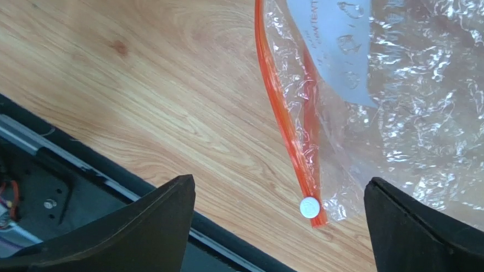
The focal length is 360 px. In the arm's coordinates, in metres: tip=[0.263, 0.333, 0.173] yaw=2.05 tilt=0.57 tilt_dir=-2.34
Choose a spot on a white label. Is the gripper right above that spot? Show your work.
White label: pixel (340, 48)
Where the gripper would land: (316, 98)
Error right in the picture ≈ 0.018 m
Error up in the picture ≈ 0.041 m
Picture right, in the arm's axes = (cos(yaw), sin(yaw)) = (cos(2.05), sin(2.05)) = (-0.461, 0.887)
Picture up, in the arm's axes = (-sin(yaw), cos(yaw)) = (-0.887, -0.461)
Move = error right × picture right + error up × picture up = 0.018 × (-0.461, 0.887) + 0.041 × (-0.887, -0.461) = (-0.045, -0.003) m
Goal = tip + move = (0.263, 0.333) + (-0.045, -0.003) = (0.218, 0.330) m
Length of the move = √((-0.045)² + (-0.003)²) = 0.045 m
Lined up (within 0.02 m)? 0.045 ≥ 0.02, so no
